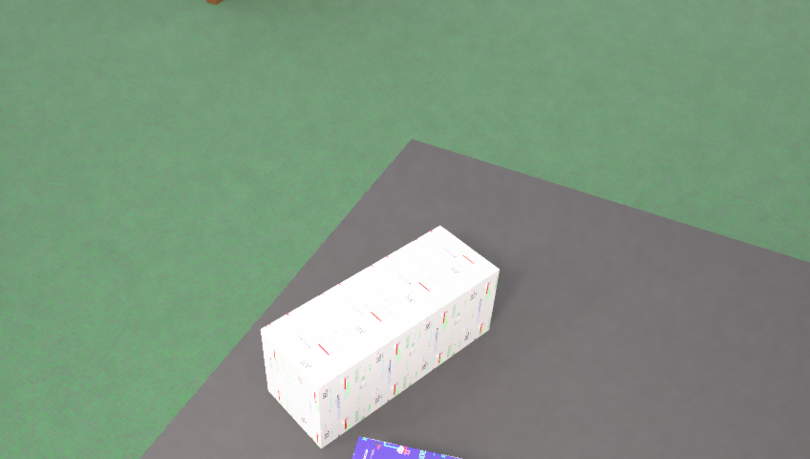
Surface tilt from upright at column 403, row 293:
90 deg
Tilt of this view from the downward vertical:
49 deg
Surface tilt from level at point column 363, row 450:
0 deg
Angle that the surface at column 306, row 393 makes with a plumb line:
0 deg
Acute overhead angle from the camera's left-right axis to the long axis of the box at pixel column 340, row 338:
42 deg
